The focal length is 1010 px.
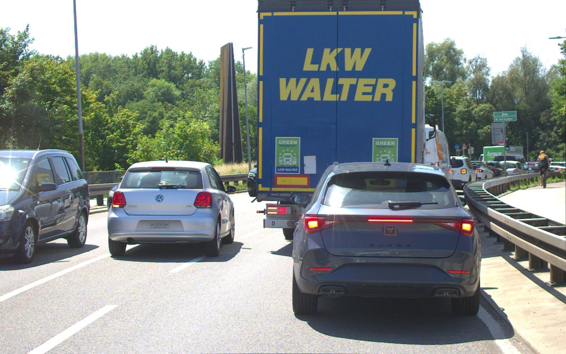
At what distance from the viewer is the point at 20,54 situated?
4061 cm

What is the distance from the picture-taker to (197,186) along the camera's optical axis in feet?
51.5

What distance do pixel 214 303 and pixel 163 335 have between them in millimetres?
1973

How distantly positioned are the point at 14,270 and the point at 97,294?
8.82ft

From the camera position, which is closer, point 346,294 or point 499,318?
point 346,294

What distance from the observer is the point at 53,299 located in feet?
34.7

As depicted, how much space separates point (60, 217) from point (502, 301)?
741 cm

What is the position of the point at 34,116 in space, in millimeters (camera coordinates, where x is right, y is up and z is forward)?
(-9092, 2092, 37268)

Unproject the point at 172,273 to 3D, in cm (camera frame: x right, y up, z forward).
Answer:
(-139, -127, 1294)

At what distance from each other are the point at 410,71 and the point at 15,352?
9454 mm

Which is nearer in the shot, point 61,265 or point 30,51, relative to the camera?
point 61,265

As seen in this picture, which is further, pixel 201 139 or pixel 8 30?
pixel 201 139

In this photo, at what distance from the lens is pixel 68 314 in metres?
9.53

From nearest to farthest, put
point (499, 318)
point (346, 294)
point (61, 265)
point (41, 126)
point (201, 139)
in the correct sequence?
point (346, 294) < point (499, 318) < point (61, 265) < point (41, 126) < point (201, 139)

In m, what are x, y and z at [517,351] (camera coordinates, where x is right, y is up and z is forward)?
(1.82, -1.37, 7.80)

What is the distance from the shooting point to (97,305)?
10.2 meters

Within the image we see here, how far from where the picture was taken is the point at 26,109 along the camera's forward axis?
3664cm

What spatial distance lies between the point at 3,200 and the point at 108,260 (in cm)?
169

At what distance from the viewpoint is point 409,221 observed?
27.9 ft

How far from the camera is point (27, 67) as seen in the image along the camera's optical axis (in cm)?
4136

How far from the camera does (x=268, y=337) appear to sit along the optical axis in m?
8.46

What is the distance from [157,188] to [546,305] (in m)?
6.75

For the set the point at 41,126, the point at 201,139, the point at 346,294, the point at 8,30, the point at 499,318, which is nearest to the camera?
the point at 346,294
